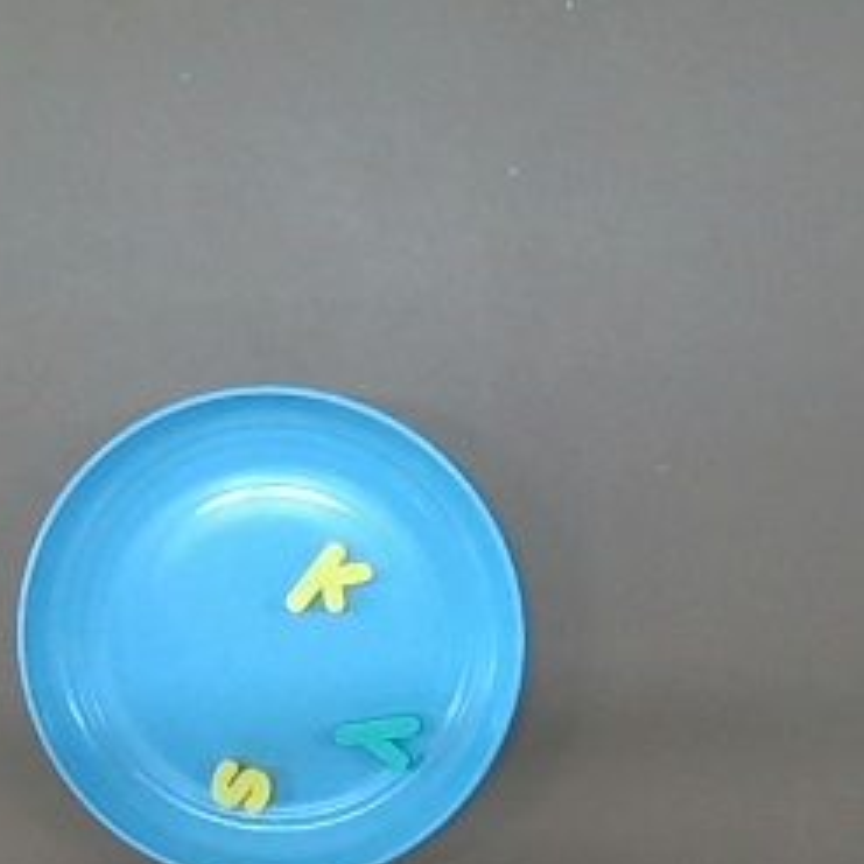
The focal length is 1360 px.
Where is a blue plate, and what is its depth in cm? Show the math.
Pixel: (271, 606)
Endpoints: (19, 638), (522, 638)
Apparent span = 522 - 19 = 503 px
Actual span ≈ 19.6 cm
Depth = focal length · actual span / apparent span = 1360 · 19.6 / 503 = 53.0 cm
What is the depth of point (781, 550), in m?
0.54
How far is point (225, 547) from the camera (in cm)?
54.2
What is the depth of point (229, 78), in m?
0.52
